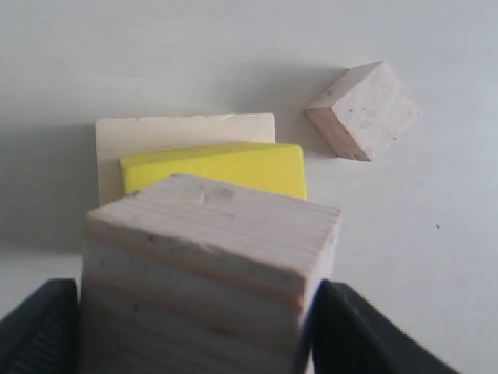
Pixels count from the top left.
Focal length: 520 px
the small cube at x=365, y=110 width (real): 5cm
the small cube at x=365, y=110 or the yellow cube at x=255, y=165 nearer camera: The yellow cube
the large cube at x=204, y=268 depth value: 10cm
